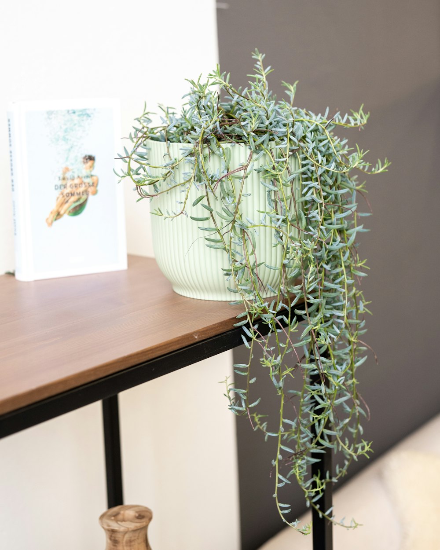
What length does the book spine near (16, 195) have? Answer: 19.7 cm
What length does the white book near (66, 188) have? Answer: 20.5 cm
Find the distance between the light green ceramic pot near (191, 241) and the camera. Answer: 93.9 cm
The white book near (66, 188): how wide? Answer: 12.7 cm
